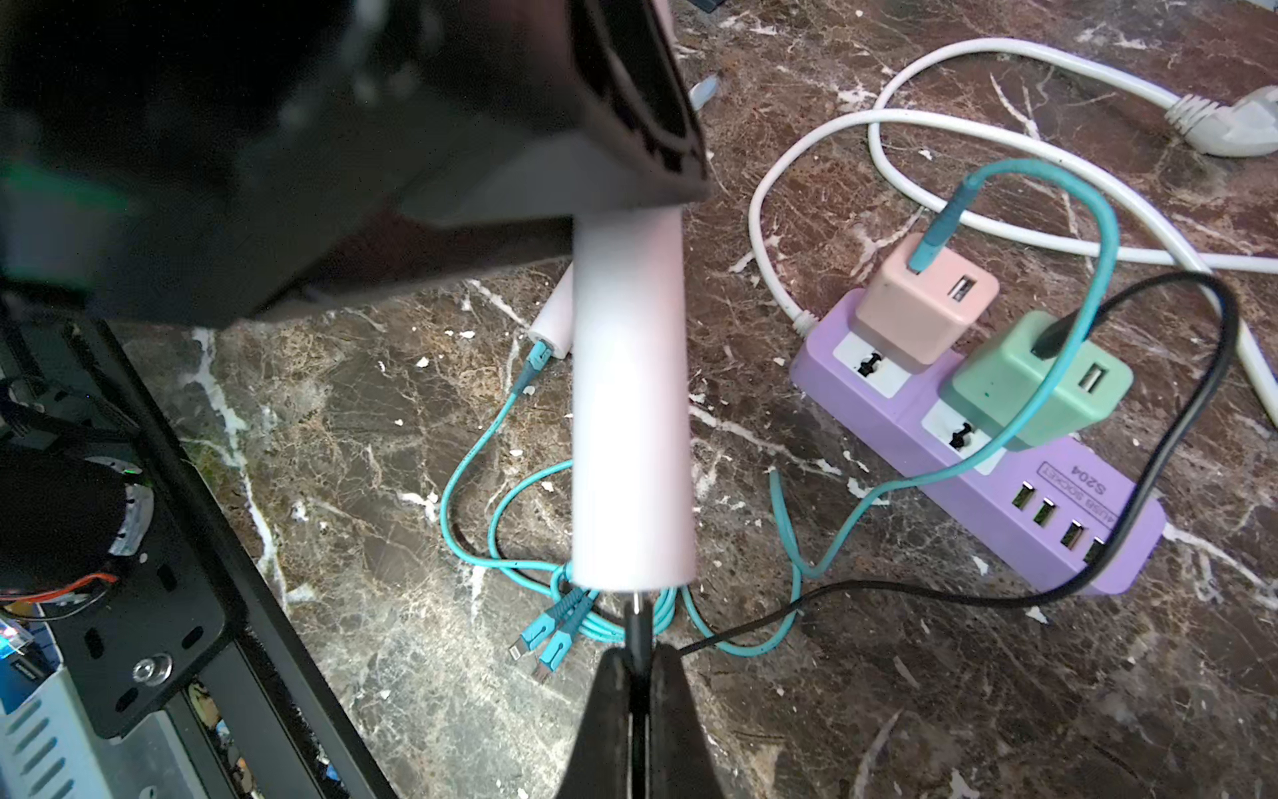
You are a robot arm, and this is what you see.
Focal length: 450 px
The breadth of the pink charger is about 39mm.
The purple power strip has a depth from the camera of 193mm.
